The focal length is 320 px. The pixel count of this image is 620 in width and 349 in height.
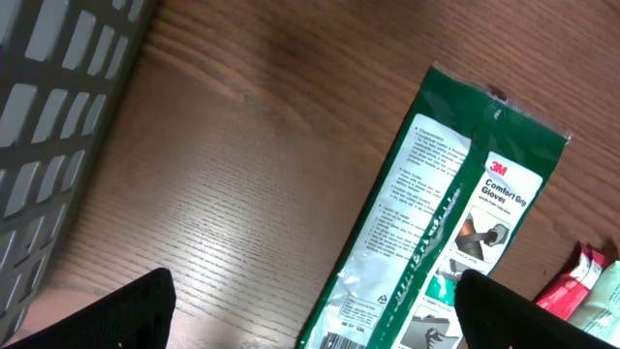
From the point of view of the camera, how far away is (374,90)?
0.25m

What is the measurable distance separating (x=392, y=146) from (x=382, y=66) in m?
0.06

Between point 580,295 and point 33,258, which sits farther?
point 580,295

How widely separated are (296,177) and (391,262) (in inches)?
4.12

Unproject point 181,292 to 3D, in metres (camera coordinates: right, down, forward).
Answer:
(-0.107, 0.095, 0.255)

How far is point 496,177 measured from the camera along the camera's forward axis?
0.841ft

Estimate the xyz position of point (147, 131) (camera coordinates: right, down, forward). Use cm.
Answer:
(-12.4, -3.3, 23.6)

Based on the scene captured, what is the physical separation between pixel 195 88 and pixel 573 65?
12.44 inches

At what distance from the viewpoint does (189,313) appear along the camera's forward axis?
0.26 metres

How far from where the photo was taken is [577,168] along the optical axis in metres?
0.28

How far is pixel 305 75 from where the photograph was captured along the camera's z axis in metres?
0.24

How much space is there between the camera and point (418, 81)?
0.25 meters

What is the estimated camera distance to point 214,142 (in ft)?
0.79

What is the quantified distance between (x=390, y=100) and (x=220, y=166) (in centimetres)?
14.5

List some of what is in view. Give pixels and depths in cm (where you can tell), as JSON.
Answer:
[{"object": "grey mesh basket", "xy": [58, 97]}, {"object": "green glove pack", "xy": [446, 233], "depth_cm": 25.7}]

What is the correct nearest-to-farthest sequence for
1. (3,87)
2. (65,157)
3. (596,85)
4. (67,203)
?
(3,87) → (65,157) → (67,203) → (596,85)

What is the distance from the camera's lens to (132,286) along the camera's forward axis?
0.08 m
